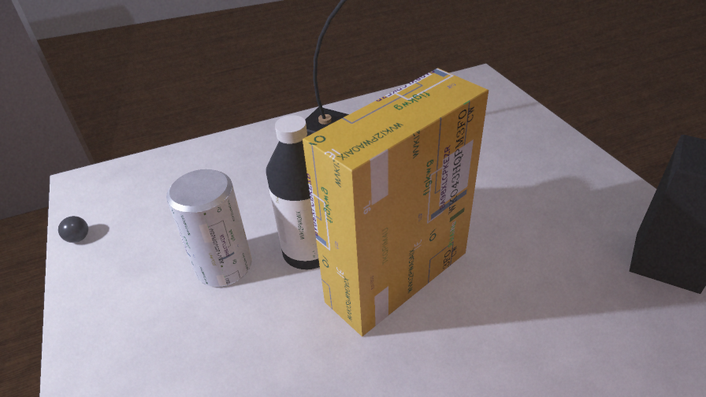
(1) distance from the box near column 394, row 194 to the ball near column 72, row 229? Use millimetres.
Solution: 420
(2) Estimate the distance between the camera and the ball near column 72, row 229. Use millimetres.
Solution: 626
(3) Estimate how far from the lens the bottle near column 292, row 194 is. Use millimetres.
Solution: 521
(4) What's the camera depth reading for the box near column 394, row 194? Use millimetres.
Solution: 437
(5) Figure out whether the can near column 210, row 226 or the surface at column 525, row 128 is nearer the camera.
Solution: can near column 210, row 226
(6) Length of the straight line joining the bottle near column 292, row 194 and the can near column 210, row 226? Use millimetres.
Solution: 88
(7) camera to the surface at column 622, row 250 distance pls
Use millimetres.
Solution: 596
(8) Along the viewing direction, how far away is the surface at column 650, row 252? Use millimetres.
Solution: 542
